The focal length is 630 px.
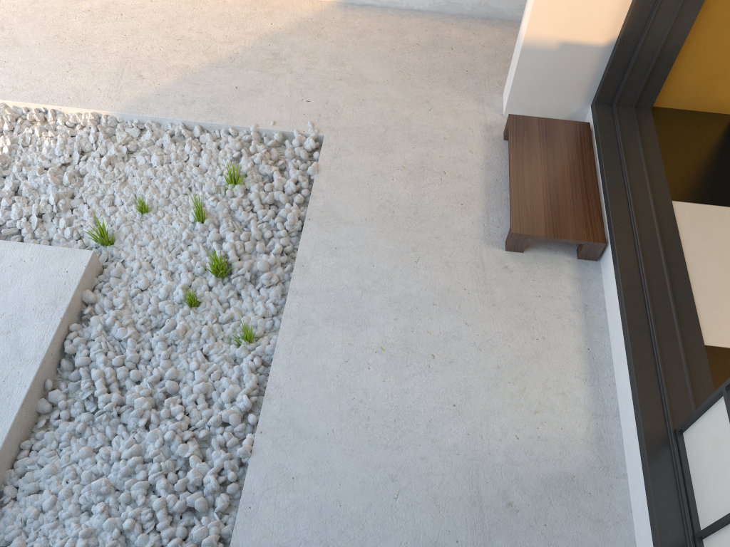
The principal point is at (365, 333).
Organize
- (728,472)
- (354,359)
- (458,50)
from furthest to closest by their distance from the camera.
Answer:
1. (458,50)
2. (354,359)
3. (728,472)

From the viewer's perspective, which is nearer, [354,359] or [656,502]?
[656,502]

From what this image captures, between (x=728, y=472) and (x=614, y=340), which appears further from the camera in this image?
(x=614, y=340)

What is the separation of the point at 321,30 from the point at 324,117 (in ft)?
2.24

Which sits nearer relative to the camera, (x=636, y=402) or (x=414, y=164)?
(x=636, y=402)

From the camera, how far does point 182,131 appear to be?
273 cm

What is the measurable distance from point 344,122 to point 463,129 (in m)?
0.53

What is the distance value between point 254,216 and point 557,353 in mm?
1240

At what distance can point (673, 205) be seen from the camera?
2393 millimetres

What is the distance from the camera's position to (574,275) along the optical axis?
7.71 feet

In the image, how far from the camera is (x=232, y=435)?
196cm

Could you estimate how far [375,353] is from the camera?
212 centimetres

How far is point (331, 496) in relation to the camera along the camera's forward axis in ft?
6.04

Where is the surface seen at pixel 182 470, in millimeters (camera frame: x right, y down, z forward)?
(-553, 416, 1903)

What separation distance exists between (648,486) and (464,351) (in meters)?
0.70

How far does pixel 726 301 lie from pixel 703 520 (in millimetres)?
842

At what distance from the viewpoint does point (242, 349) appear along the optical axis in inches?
83.5

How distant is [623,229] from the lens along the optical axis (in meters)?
2.30

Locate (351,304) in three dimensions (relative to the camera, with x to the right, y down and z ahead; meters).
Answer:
(-0.05, -0.10, 2.23)

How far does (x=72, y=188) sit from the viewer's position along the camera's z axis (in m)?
2.53

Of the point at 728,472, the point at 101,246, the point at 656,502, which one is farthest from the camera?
the point at 101,246

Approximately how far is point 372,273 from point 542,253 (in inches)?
26.1

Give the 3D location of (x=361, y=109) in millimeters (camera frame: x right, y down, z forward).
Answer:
(-15, -1013, 2848)
